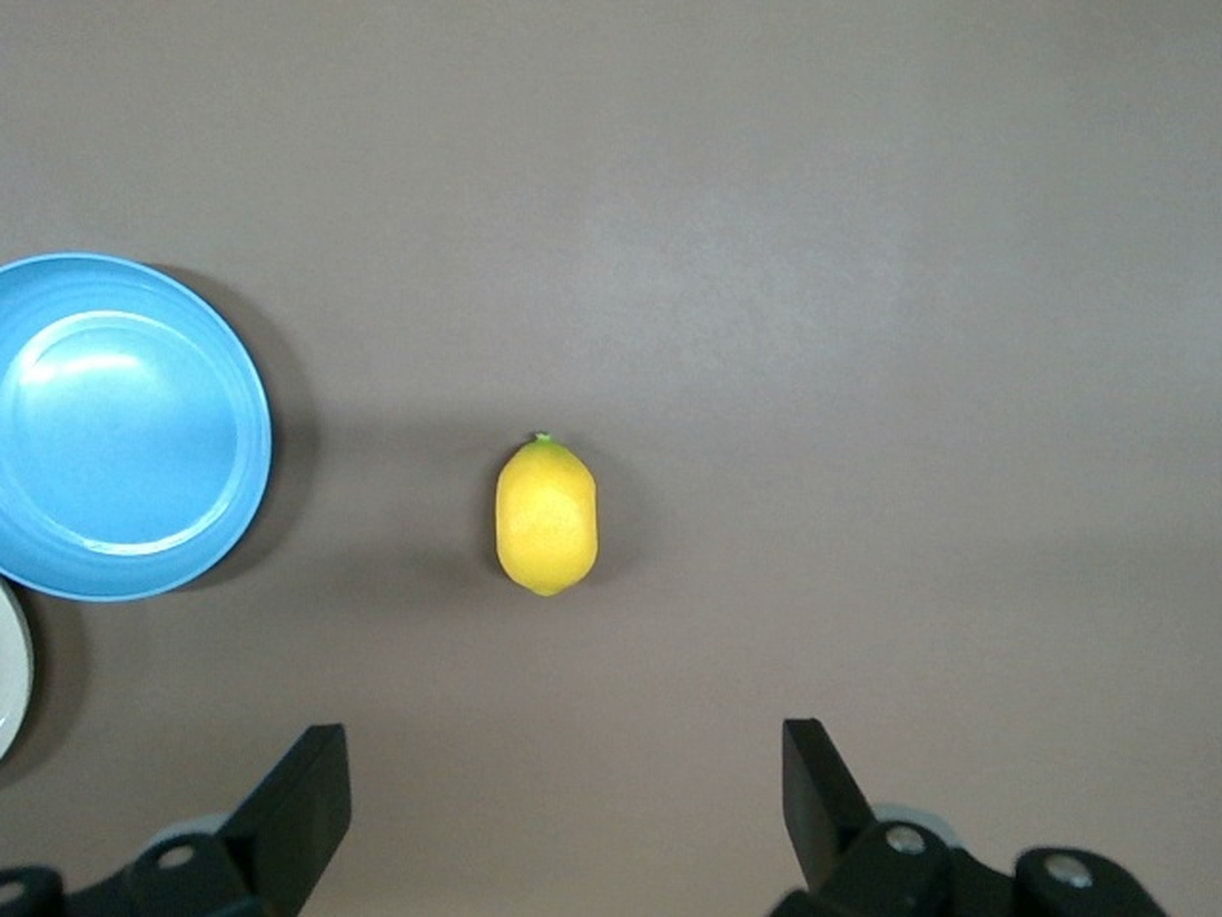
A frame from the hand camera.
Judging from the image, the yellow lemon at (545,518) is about 94 mm long.
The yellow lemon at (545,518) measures 59 mm across.
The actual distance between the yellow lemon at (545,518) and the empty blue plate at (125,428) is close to 257 mm.
